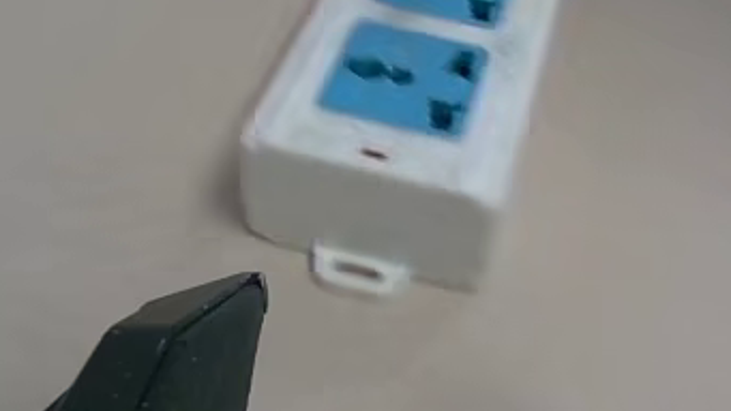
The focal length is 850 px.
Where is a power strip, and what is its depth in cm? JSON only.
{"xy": [382, 140], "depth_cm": 17.3}
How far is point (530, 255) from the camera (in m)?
0.196
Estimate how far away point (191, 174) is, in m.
0.197
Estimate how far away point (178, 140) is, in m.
0.203
